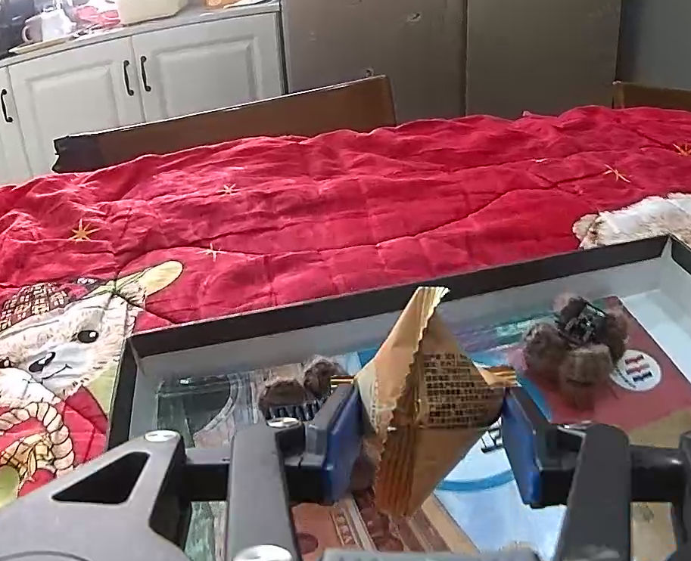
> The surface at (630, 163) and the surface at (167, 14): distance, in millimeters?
1595mm
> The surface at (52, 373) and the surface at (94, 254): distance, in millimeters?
132mm
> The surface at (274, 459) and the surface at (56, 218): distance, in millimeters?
456mm
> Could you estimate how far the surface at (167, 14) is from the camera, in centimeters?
160.6cm
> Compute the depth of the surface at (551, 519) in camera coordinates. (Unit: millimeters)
202mm
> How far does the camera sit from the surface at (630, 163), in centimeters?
47.9cm
